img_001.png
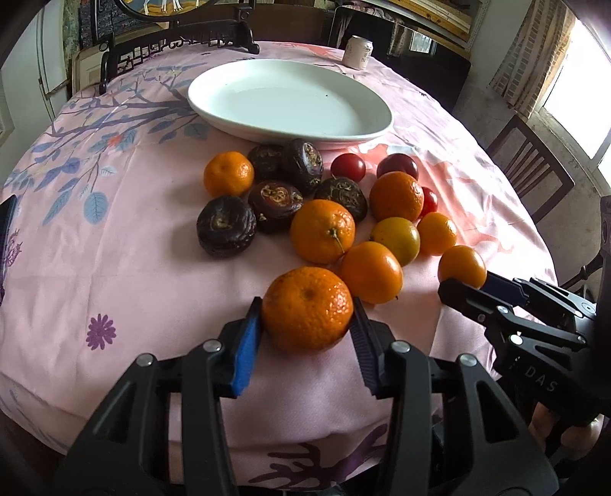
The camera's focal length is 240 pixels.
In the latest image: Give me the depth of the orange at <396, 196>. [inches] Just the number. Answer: 6.4
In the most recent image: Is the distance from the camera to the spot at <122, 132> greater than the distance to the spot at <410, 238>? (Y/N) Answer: Y
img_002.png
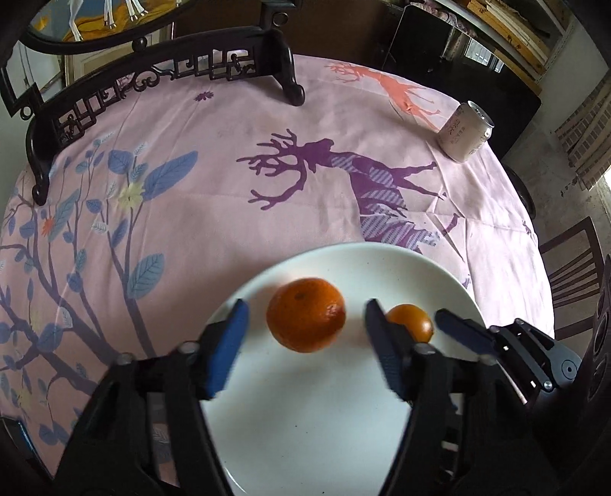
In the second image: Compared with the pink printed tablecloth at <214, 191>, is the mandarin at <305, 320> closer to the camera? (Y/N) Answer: Y
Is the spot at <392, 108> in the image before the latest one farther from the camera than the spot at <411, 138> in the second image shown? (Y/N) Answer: Y
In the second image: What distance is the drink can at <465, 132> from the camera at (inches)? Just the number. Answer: 9.8
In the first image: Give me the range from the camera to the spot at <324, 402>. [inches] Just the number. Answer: 4.0
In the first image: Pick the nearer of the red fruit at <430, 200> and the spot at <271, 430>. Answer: spot at <271, 430>
